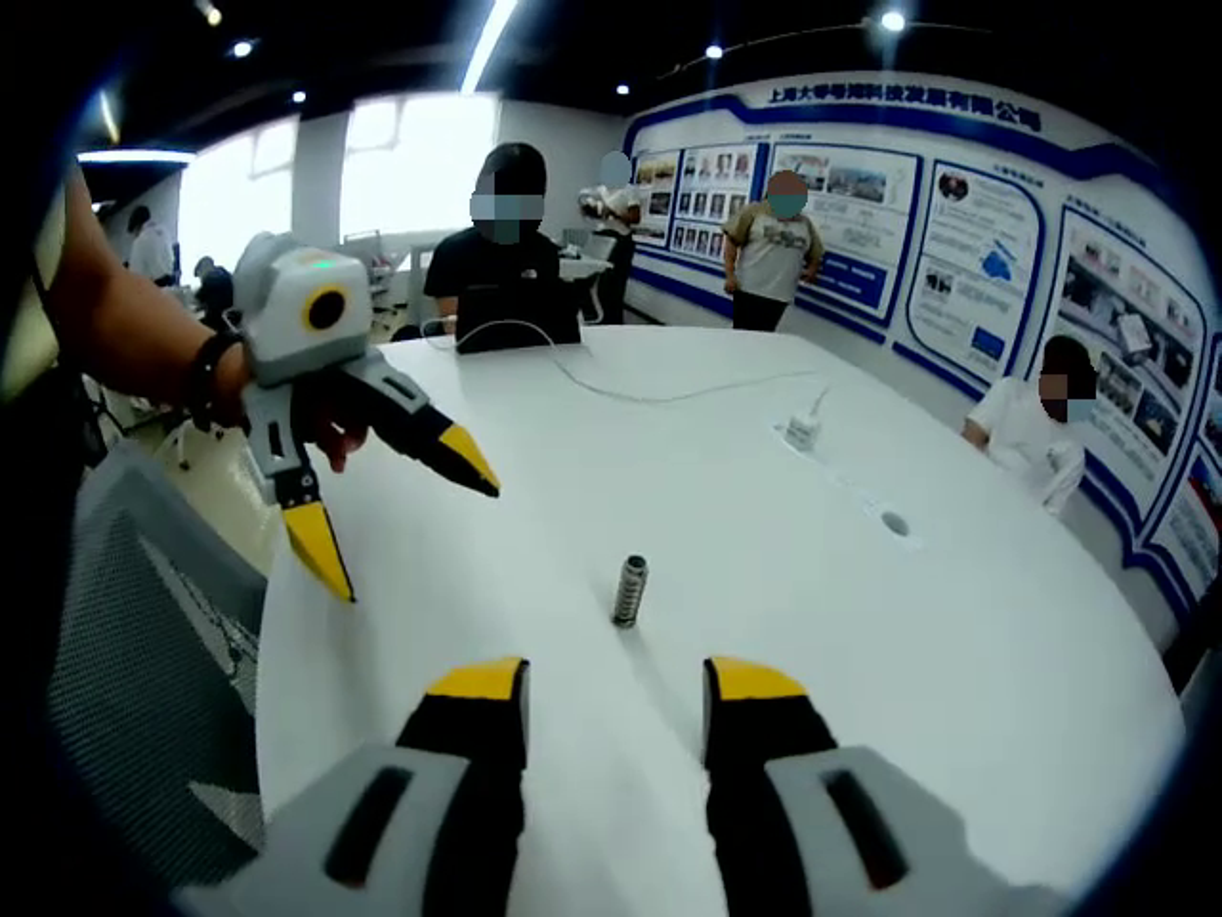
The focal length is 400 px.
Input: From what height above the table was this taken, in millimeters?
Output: ~225 mm
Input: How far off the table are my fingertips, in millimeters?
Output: ~104 mm
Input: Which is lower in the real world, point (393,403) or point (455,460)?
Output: Point (455,460)
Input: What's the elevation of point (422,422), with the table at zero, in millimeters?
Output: ~116 mm
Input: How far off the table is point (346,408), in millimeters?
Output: ~121 mm
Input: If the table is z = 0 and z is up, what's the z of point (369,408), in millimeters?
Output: ~123 mm
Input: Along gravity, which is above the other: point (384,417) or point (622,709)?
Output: Point (384,417)
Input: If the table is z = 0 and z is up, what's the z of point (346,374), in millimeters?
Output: ~145 mm
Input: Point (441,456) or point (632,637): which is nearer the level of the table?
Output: Point (632,637)
